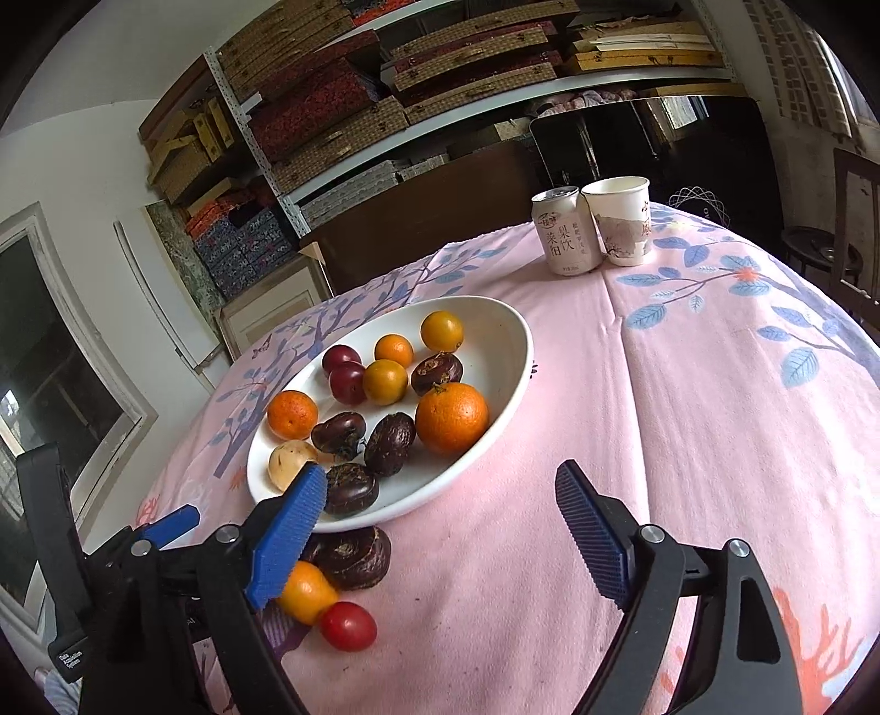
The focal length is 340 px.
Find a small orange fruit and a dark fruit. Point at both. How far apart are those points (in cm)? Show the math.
Small orange fruit: pixel (454, 411), depth ≈ 18.6 cm
Dark fruit: pixel (441, 368), depth ≈ 25.0 cm
Difference in the image plane ≈ 2.5 cm
Depth difference = 25.0 − 18.6 = 6.4 cm
Total distance = √(difference in the image plane² + depth difference²) = √(2.5² + 6.4²) = 6.9 cm
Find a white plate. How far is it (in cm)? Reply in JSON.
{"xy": [496, 351], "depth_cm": 26.8}
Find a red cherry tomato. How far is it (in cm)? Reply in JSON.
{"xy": [346, 626], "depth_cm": 12.3}
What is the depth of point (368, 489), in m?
0.190
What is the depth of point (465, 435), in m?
0.184
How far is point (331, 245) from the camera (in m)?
1.153
